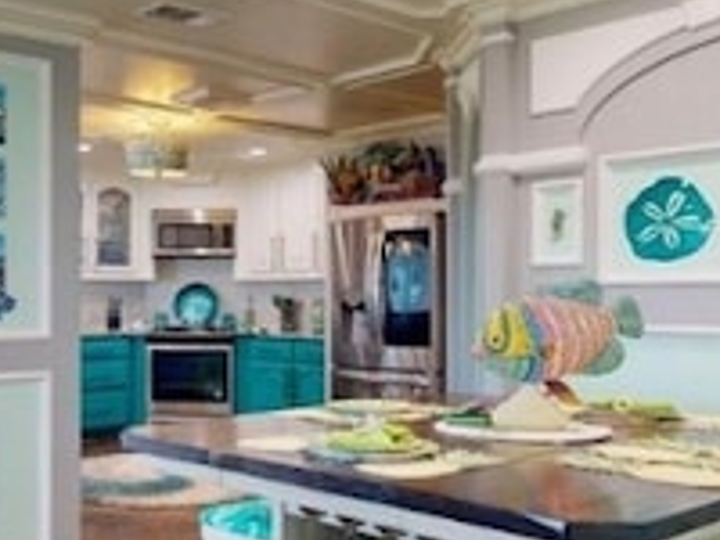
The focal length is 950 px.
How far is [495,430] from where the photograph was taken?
2.17 metres

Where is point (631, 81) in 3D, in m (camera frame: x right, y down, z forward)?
(0.86, -0.64, 3.44)

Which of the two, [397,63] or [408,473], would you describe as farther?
[397,63]

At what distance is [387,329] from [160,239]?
114 inches

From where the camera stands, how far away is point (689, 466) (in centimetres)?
187

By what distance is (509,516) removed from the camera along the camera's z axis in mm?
1428

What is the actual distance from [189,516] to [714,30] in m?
3.20

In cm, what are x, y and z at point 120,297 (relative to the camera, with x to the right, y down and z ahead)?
(-220, 25, 841)

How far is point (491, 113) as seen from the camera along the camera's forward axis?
147 inches

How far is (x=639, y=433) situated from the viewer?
2.30 metres

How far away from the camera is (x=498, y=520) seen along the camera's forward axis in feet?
4.73

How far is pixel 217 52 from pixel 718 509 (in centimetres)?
303

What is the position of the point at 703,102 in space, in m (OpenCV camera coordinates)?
(1.04, -0.54, 3.31)

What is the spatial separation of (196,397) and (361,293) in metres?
2.21

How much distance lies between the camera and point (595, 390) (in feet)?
11.6

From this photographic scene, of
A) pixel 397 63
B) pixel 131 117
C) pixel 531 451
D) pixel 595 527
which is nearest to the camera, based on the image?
pixel 595 527

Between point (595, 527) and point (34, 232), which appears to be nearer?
point (595, 527)

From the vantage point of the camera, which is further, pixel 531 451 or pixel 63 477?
pixel 63 477

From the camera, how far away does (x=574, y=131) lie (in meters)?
3.56

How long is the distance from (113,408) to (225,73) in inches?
152

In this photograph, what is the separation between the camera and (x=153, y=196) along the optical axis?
8.09 m

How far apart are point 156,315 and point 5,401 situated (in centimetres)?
486

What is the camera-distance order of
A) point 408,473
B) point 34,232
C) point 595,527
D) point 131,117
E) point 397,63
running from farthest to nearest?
point 131,117 > point 397,63 > point 34,232 > point 408,473 > point 595,527
